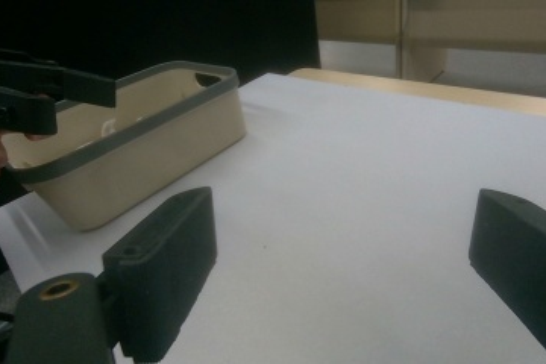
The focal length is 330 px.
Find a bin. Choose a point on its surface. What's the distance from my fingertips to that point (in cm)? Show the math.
Where the fingertips would meet: pixel (337, 201), depth ≈ 11.2 cm
Bin: pixel (144, 160), depth ≈ 36.5 cm
Ahead = object depth − fingertip depth = 36.5 − 11.2 = 25.3 cm
Right of the fingertips ≈ -19.4 cm
Down from the fingertips ≈ -3.1 cm
Total distance = √(ahead² + right² + down²) = √(25.3² + (-19.4)² + (-3.1)²) = 32.0 cm
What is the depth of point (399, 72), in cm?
182.2
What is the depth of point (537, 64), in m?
2.114
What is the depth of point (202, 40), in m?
1.042
